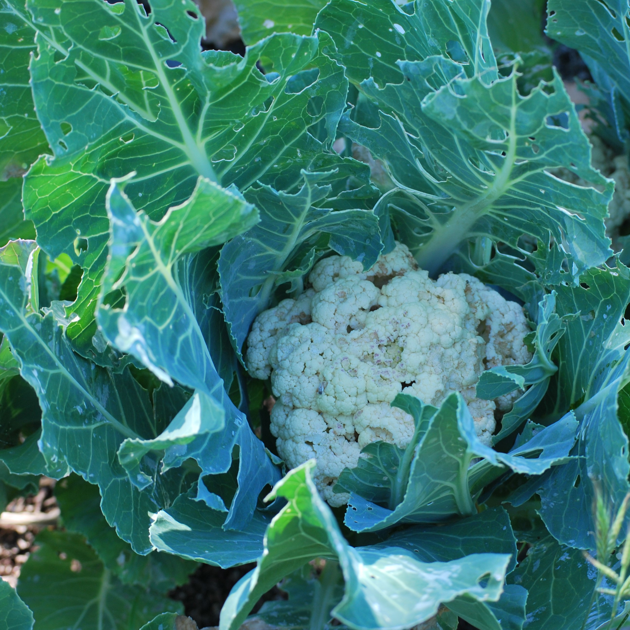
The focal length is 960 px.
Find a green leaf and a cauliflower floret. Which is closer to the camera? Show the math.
Green leaf: pixel (179, 336), depth ≈ 51.9 cm
Cauliflower floret: pixel (378, 356), depth ≈ 61.9 cm
Comparison: 51.9 < 61.9
Closer to the camera: green leaf
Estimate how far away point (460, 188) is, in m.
0.616
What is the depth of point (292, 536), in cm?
49.2
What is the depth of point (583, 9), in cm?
71.1
